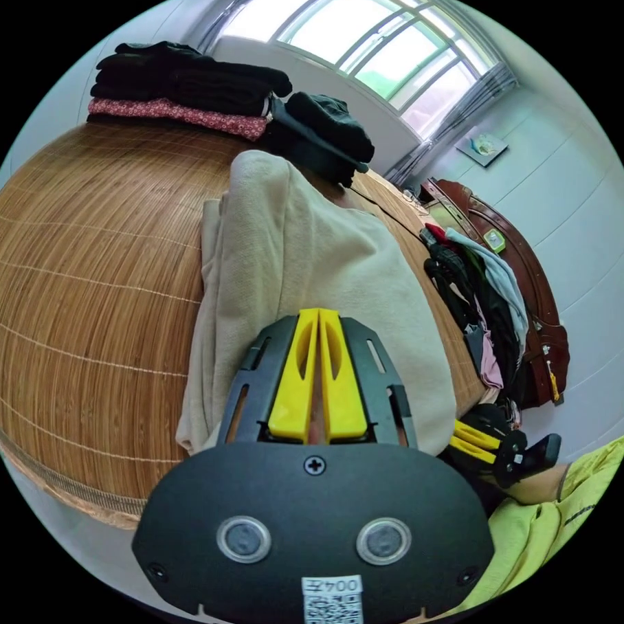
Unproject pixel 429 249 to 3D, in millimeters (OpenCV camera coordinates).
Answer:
(700, -373, 996)

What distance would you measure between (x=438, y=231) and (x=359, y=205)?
77.5 centimetres

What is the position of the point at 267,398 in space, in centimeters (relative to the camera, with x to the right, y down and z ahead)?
(-1.7, 3.4, 7.0)

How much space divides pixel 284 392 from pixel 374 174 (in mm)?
2027

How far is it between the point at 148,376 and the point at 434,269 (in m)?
0.935

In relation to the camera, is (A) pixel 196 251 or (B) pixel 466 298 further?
(B) pixel 466 298

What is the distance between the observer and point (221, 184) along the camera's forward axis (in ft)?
1.002

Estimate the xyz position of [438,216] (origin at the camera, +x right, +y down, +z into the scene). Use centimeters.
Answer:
(150.4, -114.8, 185.2)

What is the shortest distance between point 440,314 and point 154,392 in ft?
2.469

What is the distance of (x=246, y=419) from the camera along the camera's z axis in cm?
6.2

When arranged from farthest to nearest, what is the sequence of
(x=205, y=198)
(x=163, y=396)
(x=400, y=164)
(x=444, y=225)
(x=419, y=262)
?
(x=400, y=164) → (x=444, y=225) → (x=419, y=262) → (x=205, y=198) → (x=163, y=396)

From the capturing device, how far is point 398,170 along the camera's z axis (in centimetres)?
230.3

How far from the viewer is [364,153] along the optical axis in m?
0.524

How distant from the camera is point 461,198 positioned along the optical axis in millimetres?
1739

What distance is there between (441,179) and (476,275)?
2.209 metres

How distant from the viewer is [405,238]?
0.808m

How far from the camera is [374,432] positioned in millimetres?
59

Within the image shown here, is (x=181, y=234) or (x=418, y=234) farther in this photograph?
(x=418, y=234)

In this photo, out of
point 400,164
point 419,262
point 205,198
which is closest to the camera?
point 205,198

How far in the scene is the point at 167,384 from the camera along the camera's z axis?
13.7 cm

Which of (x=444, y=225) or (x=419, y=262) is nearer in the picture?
(x=419, y=262)

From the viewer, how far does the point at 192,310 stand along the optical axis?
182mm
